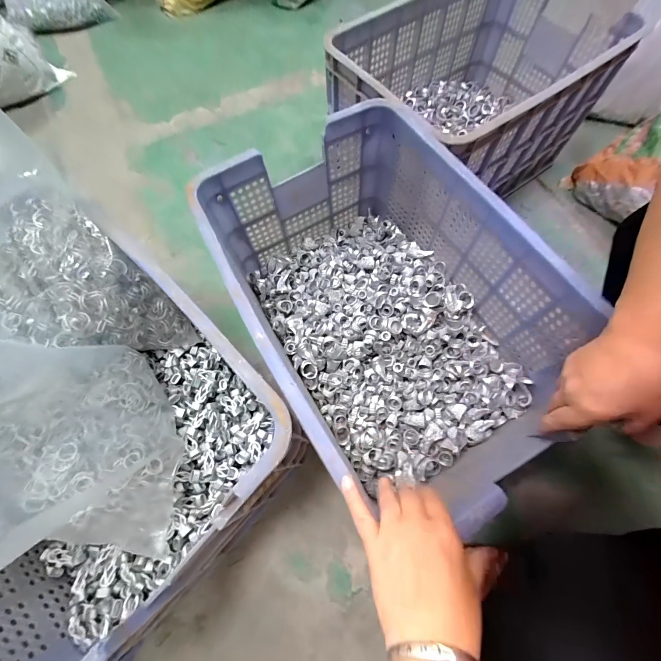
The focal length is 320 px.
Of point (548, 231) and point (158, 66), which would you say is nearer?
point (548, 231)

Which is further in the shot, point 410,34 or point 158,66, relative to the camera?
point 158,66

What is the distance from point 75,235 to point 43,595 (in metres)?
0.42

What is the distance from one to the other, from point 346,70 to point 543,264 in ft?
1.48

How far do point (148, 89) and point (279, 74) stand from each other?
1.444 feet

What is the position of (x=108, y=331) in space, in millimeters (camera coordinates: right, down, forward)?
(-285, 1, 422)

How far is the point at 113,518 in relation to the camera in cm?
39.2

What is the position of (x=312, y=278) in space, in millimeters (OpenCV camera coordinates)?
(-35, -103, 622)

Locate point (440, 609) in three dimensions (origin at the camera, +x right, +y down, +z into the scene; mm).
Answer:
(73, 185, 220)

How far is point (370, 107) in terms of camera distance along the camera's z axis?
47.7 centimetres

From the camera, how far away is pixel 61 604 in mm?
396

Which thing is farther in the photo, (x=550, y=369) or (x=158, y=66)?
(x=158, y=66)

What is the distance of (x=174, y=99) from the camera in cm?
108.6

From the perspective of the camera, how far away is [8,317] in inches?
15.50

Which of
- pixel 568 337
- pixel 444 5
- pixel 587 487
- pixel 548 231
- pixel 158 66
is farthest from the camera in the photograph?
pixel 158 66

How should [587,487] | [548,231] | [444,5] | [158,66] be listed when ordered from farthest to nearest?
[158,66] → [548,231] → [444,5] → [587,487]

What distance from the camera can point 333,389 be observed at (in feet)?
1.74

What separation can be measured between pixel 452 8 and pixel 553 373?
70.3cm

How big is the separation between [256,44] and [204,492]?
4.306 ft

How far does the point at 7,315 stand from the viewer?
0.39 meters

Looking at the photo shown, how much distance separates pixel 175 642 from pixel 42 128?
4.305 feet

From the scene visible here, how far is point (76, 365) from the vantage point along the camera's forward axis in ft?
1.40

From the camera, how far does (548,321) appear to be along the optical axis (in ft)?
1.37
